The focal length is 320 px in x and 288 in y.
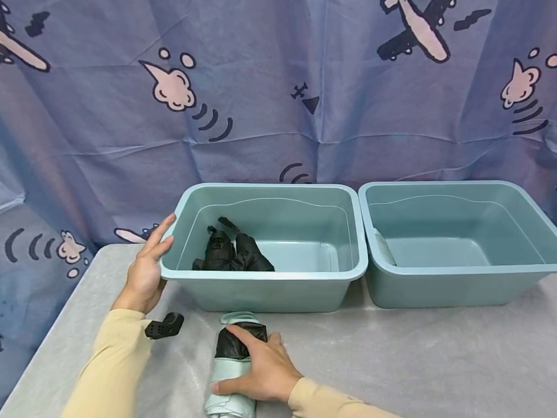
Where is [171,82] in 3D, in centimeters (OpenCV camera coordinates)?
(-17.0, -22.4, 53.2)

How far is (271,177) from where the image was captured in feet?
2.19

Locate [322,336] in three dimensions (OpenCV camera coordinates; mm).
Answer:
(79, 251, 559)

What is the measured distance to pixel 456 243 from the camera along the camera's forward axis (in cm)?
69.2

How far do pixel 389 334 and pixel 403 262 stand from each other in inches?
8.32

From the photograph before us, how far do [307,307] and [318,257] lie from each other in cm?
13.9

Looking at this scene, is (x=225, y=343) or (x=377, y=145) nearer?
(x=225, y=343)

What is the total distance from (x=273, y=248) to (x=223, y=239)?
0.11 metres

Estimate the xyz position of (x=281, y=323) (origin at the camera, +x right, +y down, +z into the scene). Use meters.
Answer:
(0.006, 0.233, 0.588)

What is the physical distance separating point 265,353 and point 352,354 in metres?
0.17

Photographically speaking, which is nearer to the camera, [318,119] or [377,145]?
[318,119]

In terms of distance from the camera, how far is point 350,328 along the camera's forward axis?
1.851ft

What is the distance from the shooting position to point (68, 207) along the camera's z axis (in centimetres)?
68.8

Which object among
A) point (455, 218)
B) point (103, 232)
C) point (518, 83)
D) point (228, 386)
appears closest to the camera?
point (228, 386)

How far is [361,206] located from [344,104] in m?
0.19

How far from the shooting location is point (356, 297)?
60.7 cm

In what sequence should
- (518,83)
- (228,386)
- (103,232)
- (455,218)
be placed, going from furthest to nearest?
(103,232) → (455,218) → (518,83) → (228,386)

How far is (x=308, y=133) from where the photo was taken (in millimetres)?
583

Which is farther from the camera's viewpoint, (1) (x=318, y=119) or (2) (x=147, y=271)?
(1) (x=318, y=119)

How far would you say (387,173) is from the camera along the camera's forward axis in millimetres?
626

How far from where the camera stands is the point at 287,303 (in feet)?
1.91

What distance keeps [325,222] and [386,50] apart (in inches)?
14.35

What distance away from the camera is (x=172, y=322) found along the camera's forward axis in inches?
18.78
